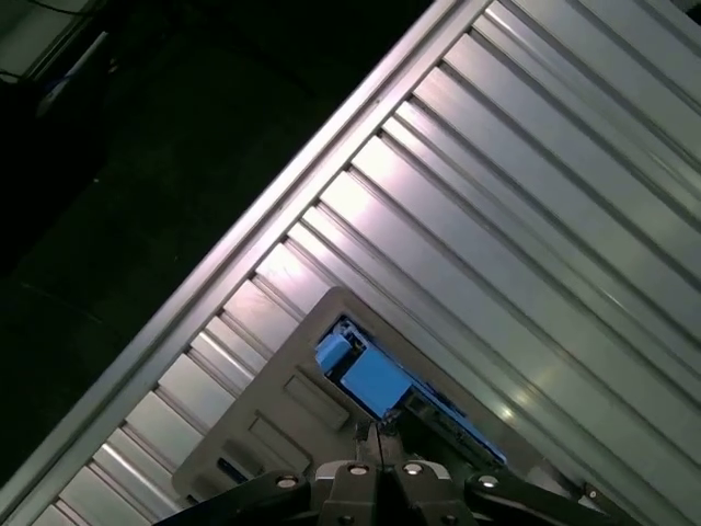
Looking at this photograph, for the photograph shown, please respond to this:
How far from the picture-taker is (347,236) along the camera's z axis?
0.358m

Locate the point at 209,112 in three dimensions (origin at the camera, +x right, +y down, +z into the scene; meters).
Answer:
(-0.379, -0.417, 1.158)

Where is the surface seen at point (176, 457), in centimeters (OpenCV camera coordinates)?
(-14.0, 15.2, 34.5)

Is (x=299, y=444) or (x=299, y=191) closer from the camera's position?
(x=299, y=444)

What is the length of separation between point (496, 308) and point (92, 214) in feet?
3.741

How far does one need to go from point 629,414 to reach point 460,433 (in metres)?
0.242

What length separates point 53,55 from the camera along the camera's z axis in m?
1.034

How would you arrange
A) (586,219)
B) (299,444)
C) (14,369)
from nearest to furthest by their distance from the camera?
(299,444) → (586,219) → (14,369)

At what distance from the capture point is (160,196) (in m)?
1.146

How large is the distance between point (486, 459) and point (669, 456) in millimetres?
263

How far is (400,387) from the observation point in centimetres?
19.6

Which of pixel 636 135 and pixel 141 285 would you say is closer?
pixel 636 135

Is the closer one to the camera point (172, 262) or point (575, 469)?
point (575, 469)

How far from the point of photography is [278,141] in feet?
3.757

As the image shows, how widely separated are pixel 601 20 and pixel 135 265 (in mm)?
1115

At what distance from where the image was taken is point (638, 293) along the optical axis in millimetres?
360

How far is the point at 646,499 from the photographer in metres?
0.353

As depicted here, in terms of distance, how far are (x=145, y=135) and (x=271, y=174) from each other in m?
0.362

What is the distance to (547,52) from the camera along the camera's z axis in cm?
36.6

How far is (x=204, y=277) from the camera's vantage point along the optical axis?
1.155ft

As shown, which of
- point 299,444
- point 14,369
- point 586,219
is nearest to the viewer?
point 299,444

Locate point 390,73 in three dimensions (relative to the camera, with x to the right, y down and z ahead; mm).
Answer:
(33, -163, 363)

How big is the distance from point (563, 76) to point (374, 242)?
0.216 metres
